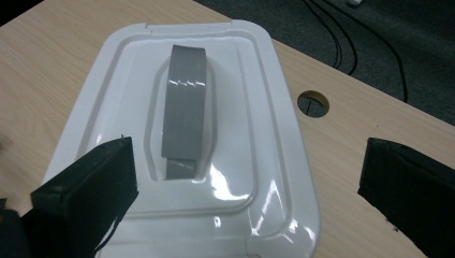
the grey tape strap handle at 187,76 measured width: 2.5 cm
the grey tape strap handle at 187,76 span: 9.7 cm
